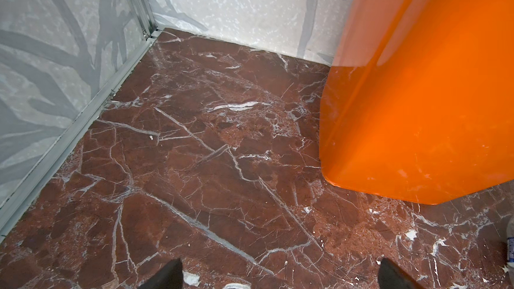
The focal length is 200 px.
Operator: vertical gripper-frame offset to the orange bin @ [442, 104]?
A. up: 52mm
B. down: 52mm
Robot: A
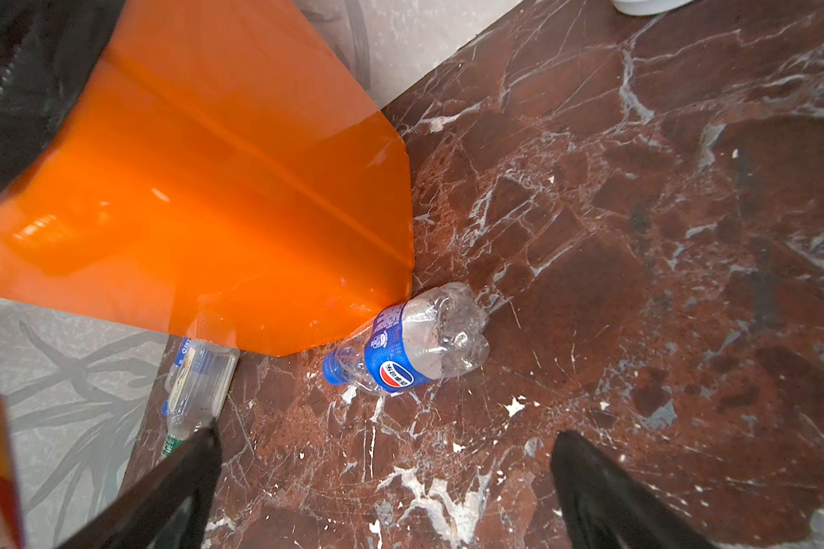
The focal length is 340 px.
Operator: vertical gripper-frame offset to the orange bin @ [208, 210]?
A. down: 23mm
B. up: 23mm
Robot: B
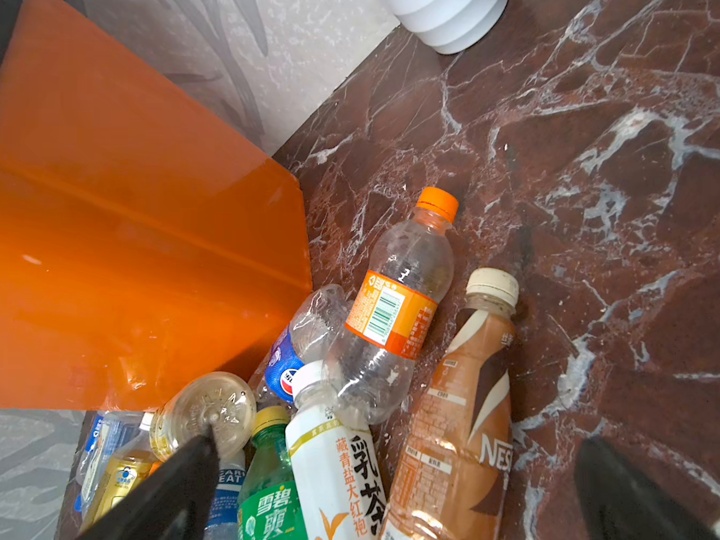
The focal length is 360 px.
Operator: vertical gripper-frame offset to the green Sprite bottle @ [273, 533]?
A. down: 173mm
B. up: 173mm
Robot: A
